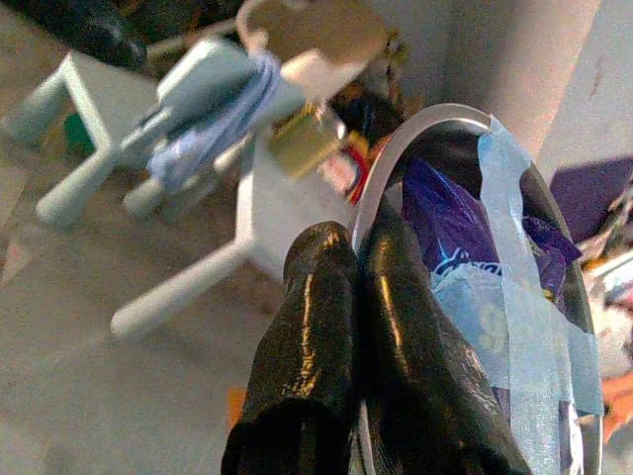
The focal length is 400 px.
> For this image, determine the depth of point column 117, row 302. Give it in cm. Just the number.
92.4
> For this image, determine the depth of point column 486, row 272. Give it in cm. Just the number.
12.2
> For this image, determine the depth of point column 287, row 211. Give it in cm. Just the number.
90.7
